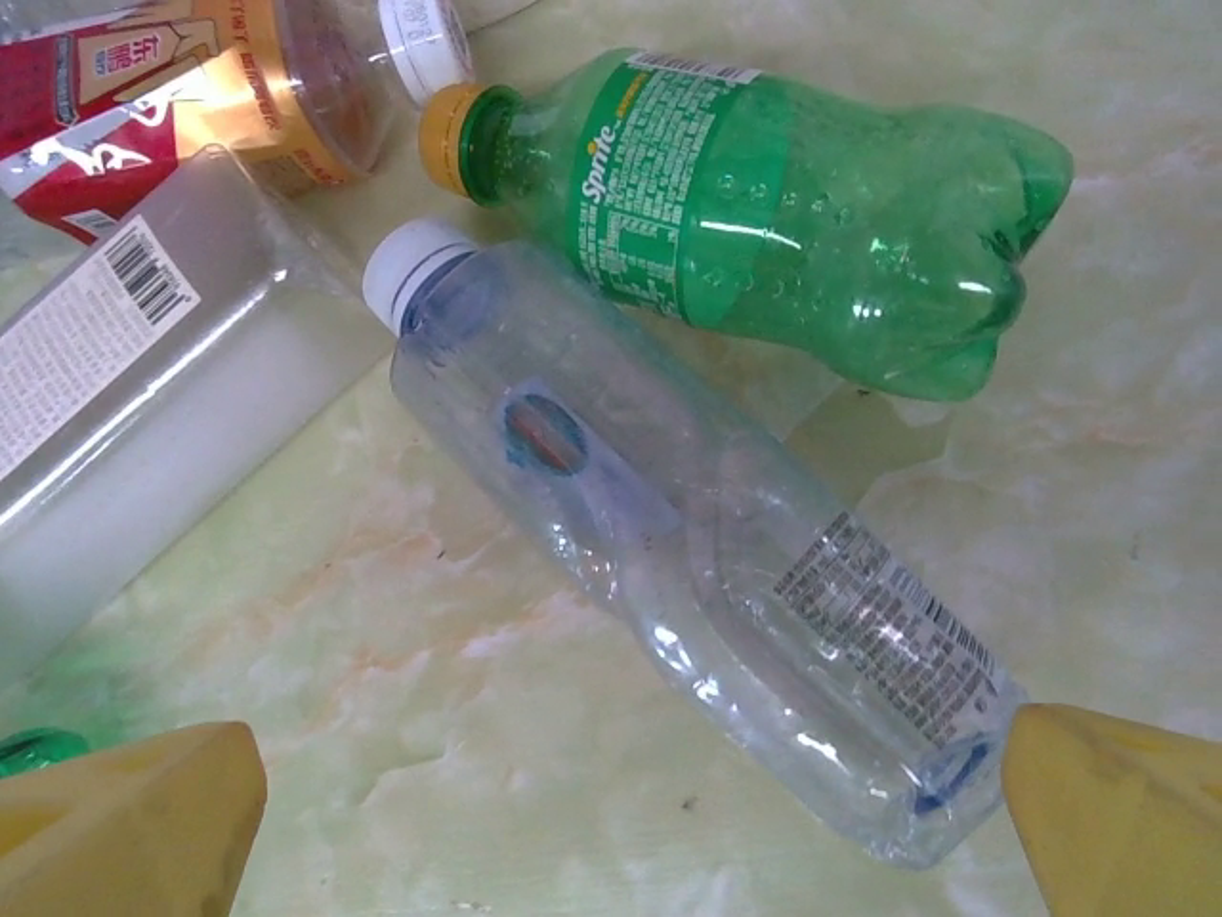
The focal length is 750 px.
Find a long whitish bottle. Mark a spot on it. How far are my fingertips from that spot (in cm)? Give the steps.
Where the fingertips would meet: at (630, 751), depth ≈ 9.3 cm
Long whitish bottle: at (134, 402), depth ≈ 17.7 cm
Forward = object depth - fingertip depth = 17.7 - 9.3 = 8.4 cm
Right of the fingertips ≈ -11.7 cm
Down from the fingertips ≈ -5.0 cm
Total distance = √(forward² + right² + down²) = √(8.4² + (-11.7)² + (-5.0)²) = 15.2 cm
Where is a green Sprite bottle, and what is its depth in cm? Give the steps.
Pixel: (821, 191)
Opposite edges: (687, 324), (773, 77)
Size in pixels = √((773 - 687)² + (324 - 77)²) = 262 px
Physical size ≈ 5.7 cm
Depth = focal length × physical size / size in pixels = 750 × 5.7 / 262 = 16.3 cm
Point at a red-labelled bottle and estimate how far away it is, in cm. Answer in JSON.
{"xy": [174, 79], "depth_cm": 19.2}
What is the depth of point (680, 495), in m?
0.152
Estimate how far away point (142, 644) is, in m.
0.223
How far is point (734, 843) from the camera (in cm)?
18.3
